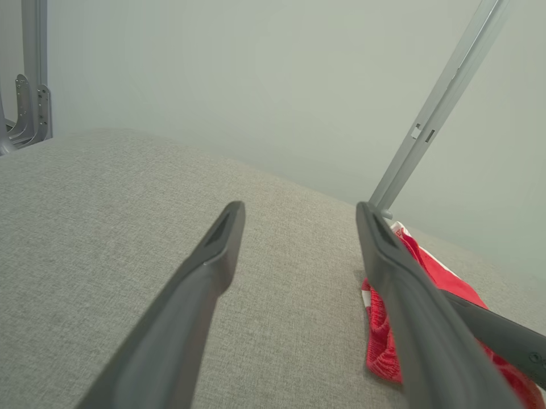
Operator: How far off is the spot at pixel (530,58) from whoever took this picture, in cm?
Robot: Approximately 55.8 centimeters.
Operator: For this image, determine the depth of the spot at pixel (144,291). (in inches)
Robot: Approximately 8.5 inches.
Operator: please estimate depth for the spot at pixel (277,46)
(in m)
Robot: Approximately 0.600 meters.
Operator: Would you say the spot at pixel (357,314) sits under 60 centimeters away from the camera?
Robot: Yes.
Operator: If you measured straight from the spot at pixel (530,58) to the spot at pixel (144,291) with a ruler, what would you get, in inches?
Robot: Approximately 34.0 inches.
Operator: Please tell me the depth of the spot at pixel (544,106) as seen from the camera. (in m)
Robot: Approximately 0.595 meters.
